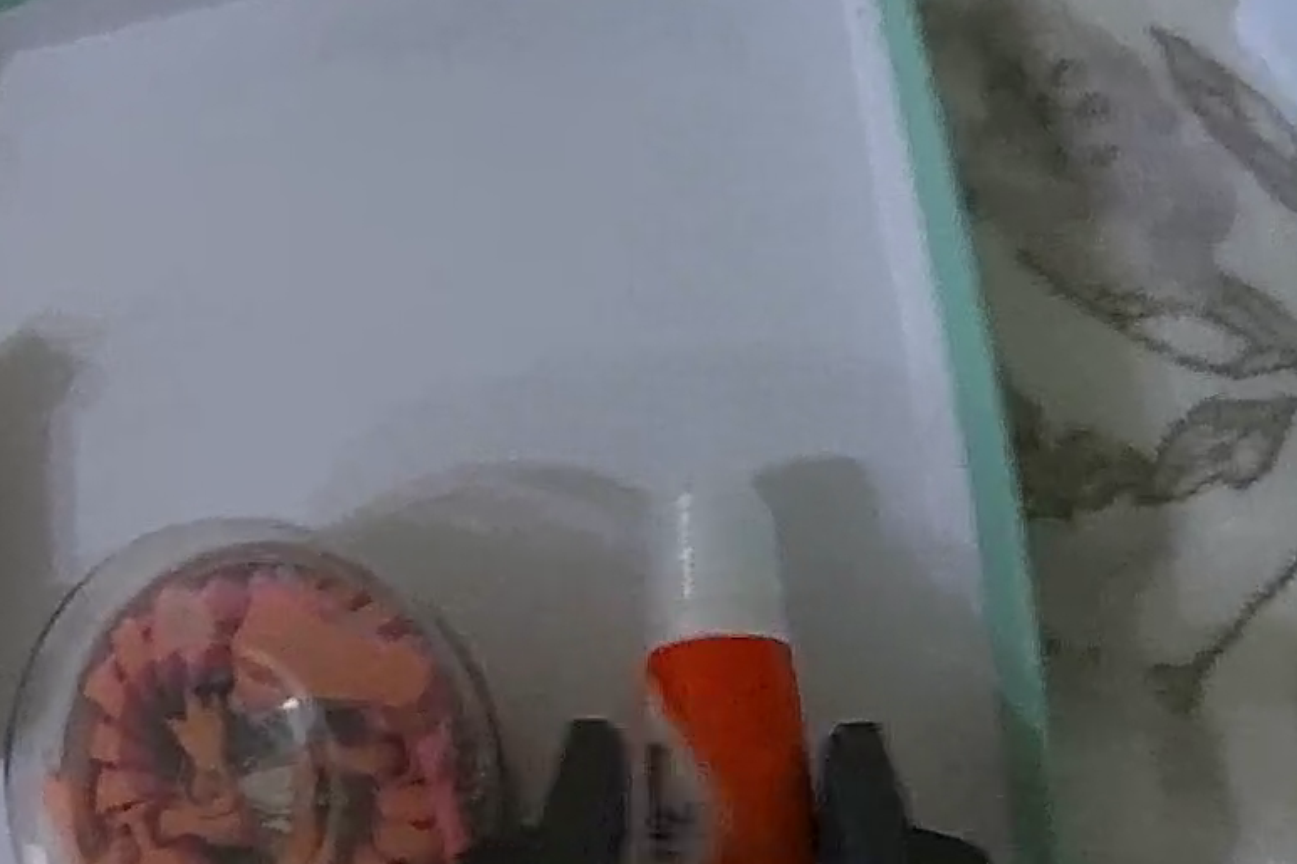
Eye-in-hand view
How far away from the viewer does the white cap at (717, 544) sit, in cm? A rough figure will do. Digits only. 14
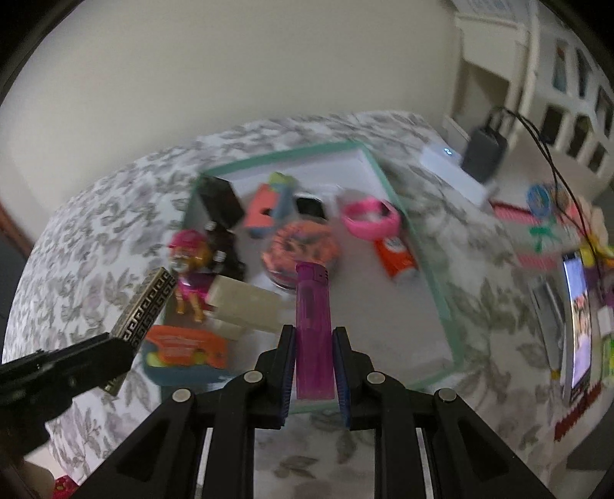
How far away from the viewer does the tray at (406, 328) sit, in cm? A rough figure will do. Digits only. 18
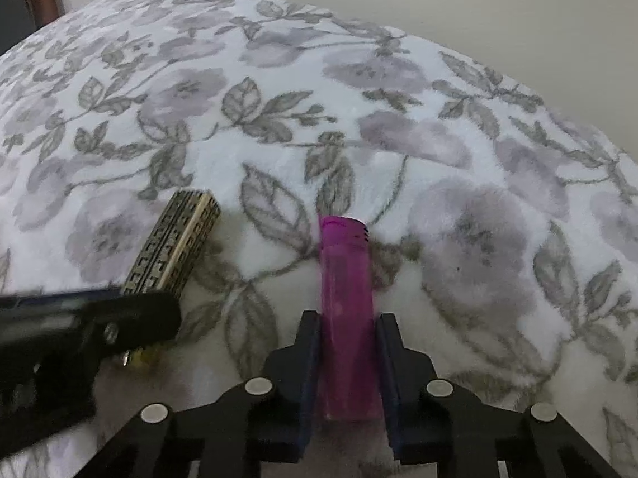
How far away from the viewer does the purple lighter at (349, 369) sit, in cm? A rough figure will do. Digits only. 11
